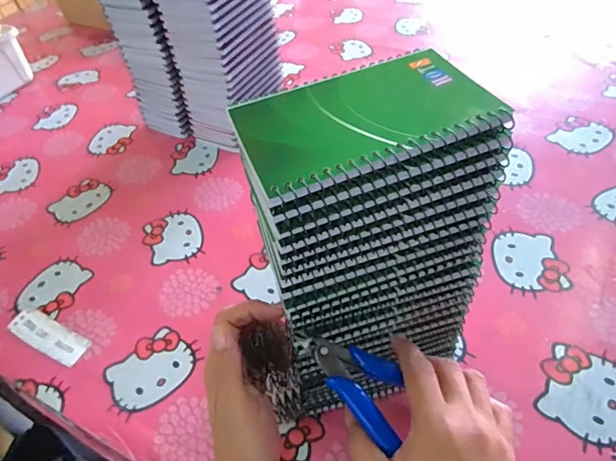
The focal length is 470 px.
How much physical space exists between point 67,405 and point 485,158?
439 mm

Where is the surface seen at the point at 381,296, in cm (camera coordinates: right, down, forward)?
(4.7, 4.1, 30.0)

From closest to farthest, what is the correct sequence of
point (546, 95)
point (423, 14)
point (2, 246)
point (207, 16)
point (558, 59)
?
point (207, 16) → point (2, 246) → point (546, 95) → point (558, 59) → point (423, 14)

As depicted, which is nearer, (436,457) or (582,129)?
(436,457)

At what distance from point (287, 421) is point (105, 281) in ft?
0.910

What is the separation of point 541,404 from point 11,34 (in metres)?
1.009

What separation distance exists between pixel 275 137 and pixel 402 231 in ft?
0.288

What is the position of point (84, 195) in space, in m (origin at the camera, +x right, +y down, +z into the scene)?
(-0.314, -0.051, 0.669)

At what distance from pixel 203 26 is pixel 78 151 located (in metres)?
0.319

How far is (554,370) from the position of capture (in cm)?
41.7

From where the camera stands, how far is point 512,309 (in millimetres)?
463

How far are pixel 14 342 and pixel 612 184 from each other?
705 mm

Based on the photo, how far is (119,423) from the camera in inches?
17.47

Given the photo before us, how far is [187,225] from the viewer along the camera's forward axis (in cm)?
60.1

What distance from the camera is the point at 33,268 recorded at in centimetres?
58.3

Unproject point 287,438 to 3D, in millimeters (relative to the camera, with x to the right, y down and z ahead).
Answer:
(-16, 176, 412)

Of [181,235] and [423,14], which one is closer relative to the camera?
[181,235]

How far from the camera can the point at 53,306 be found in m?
0.542

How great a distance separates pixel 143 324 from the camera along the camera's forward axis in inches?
19.93

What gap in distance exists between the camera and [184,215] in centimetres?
61.6

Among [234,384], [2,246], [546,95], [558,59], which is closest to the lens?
[234,384]

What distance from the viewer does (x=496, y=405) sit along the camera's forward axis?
29.7 cm

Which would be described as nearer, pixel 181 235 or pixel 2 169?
pixel 181 235
